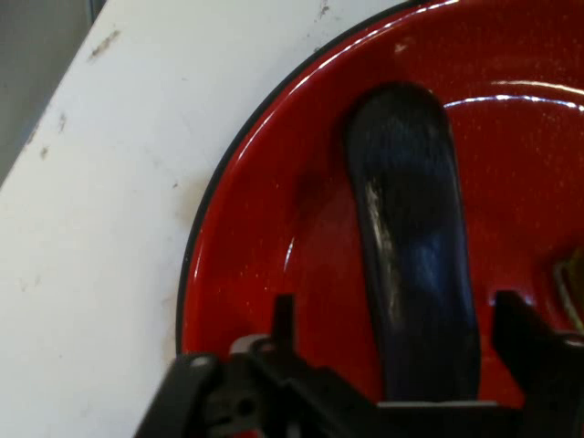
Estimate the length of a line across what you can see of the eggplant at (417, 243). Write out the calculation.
Physical span ≈ 3.7 cm
Opposite edges: (362, 253), (466, 236)
Apparent span = √((466 − 362)² + (253 − 236)²) = 105 px
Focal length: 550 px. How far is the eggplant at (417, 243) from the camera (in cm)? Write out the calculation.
Distance = focal length × physical span / apparent span = 550 × 3.7 / 105 = 19.4 cm
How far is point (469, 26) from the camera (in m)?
0.20
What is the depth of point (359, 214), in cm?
20.1
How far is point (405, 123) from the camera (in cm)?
19.6
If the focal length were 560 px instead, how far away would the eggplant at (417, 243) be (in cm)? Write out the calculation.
Distance = focal length × physical span / apparent span = 560 × 3.7 / 105 = 19.7 cm
